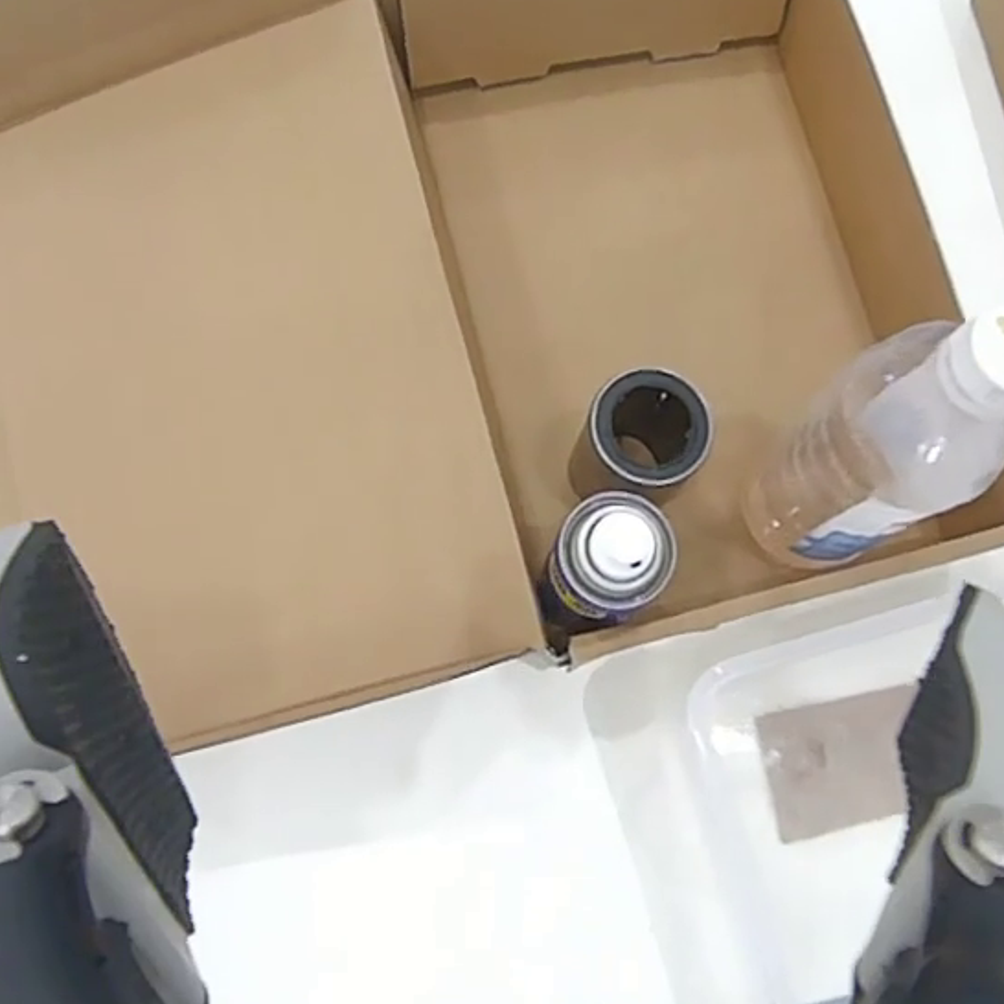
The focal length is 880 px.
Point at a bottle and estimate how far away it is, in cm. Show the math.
Position in the image: (918, 429)
Edge pixels: (864, 351), (943, 509)
Span in pixels = sqrt((943 - 864)^2 + (509 - 351)^2) = 177 px
True span: about 6.1 cm
Depth = focal length * true span / span in pixels = 880 * 6.1 / 177 = 30.3 cm
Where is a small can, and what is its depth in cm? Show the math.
Position in the image: (607, 570)
Edge pixels: (580, 505), (625, 618)
Span in pixels = sqrt((625 - 580)^2 + (618 - 505)^2) = 122 px
True span: about 4.4 cm
Depth = focal length * true span / span in pixels = 880 * 4.4 / 122 = 31.7 cm
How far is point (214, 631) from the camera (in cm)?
35.5
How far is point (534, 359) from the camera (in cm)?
43.3
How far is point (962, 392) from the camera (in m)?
0.261
